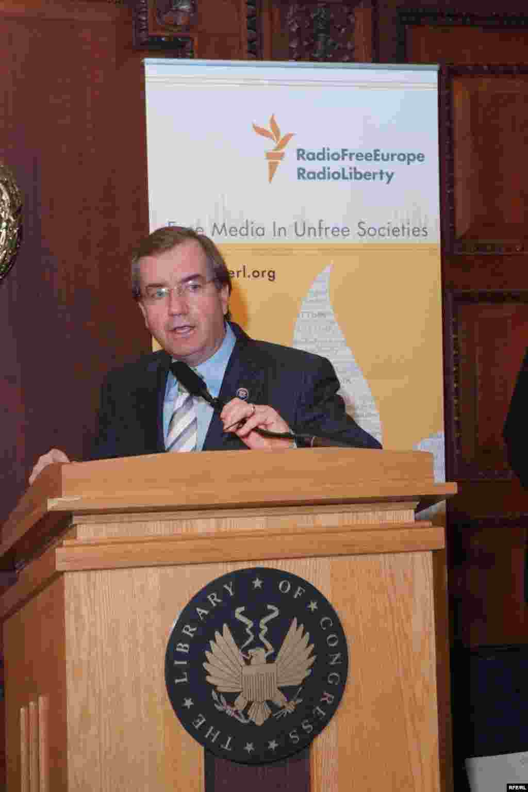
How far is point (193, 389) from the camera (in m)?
2.492
